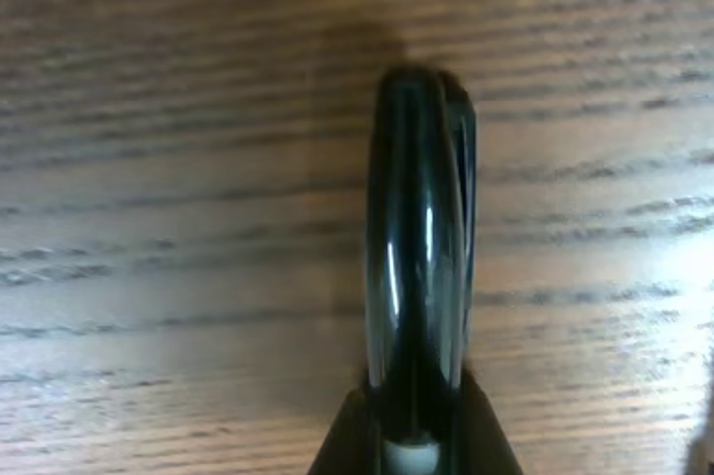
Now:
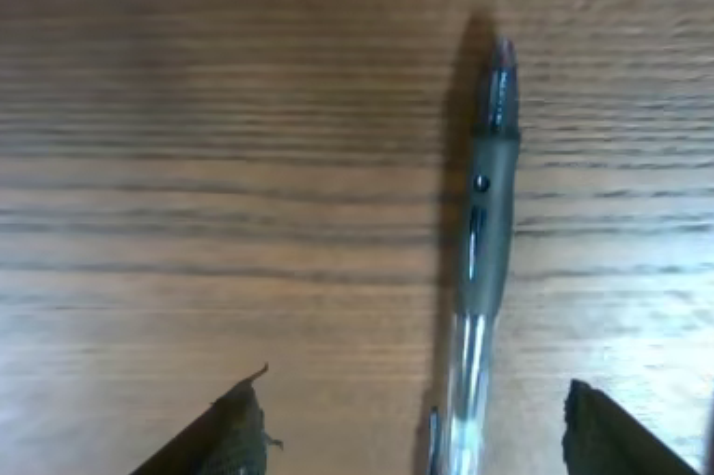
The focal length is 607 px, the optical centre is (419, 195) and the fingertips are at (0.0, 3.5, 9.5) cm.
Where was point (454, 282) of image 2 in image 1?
out of view
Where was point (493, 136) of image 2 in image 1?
out of view
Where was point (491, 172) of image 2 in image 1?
out of view
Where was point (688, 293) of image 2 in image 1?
out of view
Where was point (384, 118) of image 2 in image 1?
[665, 22]
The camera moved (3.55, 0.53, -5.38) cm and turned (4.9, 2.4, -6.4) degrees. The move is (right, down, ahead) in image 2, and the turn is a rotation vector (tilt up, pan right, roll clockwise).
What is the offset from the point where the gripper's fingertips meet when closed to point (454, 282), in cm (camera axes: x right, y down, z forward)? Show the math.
Match in image 1: out of view, so can't triangulate
Estimated depth: about 14.0 cm
Right of the camera = (x - centre x) * depth / focal length = (454 - 419) * 14.0 / 607 = 0.8 cm
Down from the camera = (y - centre y) * depth / focal length = (282 - 195) * 14.0 / 607 = 2.0 cm
Offset = (right, down, depth) - fingertips = (0.8, 2.0, 14.0) - (0.0, 3.5, 9.5) = (0.8, -1.5, 4.5) cm
Would the fingertips close on that exact spot? no
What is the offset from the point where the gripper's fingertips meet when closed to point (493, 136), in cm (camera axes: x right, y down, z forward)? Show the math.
Match in image 1: out of view, so can't triangulate
Estimated depth: about 12.3 cm
Right of the camera = (x - centre x) * depth / focal length = (493 - 419) * 12.3 / 607 = 1.5 cm
Down from the camera = (y - centre y) * depth / focal length = (136 - 195) * 12.3 / 607 = -1.2 cm
Offset = (right, down, depth) - fingertips = (1.5, -1.2, 12.3) - (0.0, 3.5, 9.5) = (1.5, -4.7, 2.8) cm
Would the fingertips close on that exact spot? no
